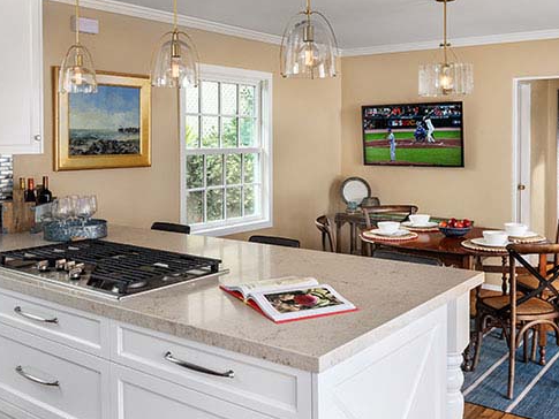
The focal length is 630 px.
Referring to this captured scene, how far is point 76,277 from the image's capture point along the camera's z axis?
2.30 m

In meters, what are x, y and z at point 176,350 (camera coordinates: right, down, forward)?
(-0.29, 0.41, 1.82)

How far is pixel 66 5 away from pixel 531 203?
16.6 feet

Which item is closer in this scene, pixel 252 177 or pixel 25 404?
pixel 25 404

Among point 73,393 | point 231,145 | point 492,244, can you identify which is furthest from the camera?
point 231,145

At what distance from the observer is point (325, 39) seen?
257cm

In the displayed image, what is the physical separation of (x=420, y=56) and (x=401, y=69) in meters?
0.23

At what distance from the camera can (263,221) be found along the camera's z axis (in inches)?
232

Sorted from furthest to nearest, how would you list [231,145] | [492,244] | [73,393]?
1. [231,145]
2. [492,244]
3. [73,393]

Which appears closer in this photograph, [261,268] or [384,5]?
[261,268]

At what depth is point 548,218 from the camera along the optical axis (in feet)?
23.9

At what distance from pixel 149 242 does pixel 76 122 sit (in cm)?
151

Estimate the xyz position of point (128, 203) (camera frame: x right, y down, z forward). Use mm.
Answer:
(-1112, -47, 4691)

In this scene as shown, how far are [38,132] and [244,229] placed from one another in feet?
8.14

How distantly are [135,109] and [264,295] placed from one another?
303 centimetres

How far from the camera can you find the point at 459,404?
227 cm

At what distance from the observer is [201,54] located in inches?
203

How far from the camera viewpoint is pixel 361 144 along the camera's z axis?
677 centimetres

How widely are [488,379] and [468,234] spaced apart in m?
1.09

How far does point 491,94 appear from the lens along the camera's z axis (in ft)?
19.3

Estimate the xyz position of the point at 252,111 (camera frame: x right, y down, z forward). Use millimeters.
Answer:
(-245, -913, 5861)

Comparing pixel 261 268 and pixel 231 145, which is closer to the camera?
pixel 261 268

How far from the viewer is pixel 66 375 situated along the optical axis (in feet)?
7.31
